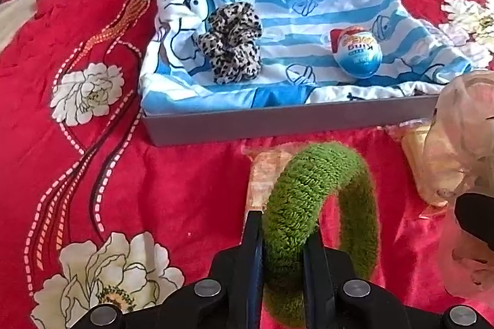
Query: For a 10 cm opening, is the blue toy egg at (360, 57) narrow enough?
Result: yes
Query: Estimate the true distance between the red floral bedspread at (53, 212) and the blue striped cartoon cloth at (311, 0). Tell me briefly.
Result: Around 38.2 cm.
Query: Compare the depth of the blue striped cartoon cloth and the red floral bedspread; which is closer to the camera? Answer in a sentence.
Result: That would be the red floral bedspread.
